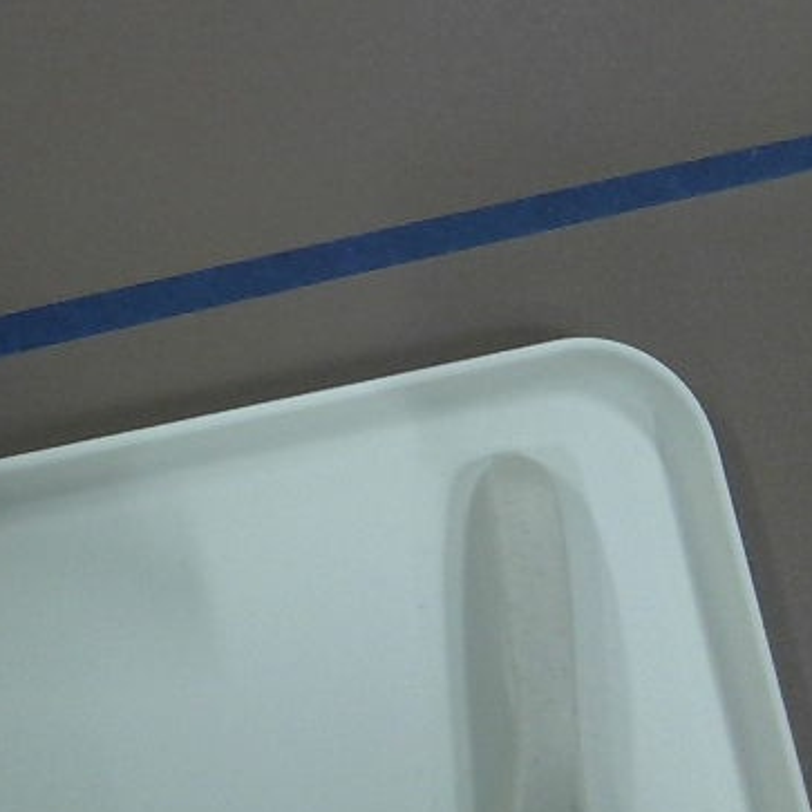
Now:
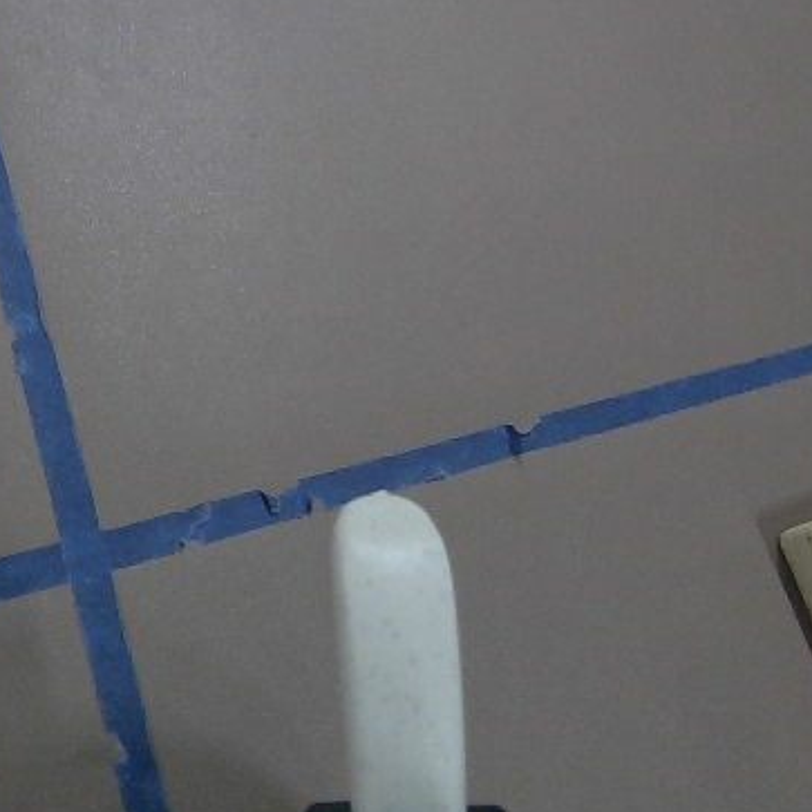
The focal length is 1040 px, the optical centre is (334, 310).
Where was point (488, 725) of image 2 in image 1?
out of view
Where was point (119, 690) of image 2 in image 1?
out of view
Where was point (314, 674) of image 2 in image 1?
out of view
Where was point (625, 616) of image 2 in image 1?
out of view
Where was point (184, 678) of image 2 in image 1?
out of view
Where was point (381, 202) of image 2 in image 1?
out of view
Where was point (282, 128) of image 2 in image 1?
out of view
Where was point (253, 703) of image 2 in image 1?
out of view
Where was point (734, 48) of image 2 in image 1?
out of view
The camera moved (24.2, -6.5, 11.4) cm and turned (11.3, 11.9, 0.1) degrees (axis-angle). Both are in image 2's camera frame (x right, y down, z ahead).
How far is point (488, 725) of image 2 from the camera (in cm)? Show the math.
Match in image 1: out of view, so can't triangulate
Depth by eye ~ 26.9 cm
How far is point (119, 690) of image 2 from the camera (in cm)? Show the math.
Match in image 1: out of view, so can't triangulate
Depth by eye ~ 24.1 cm
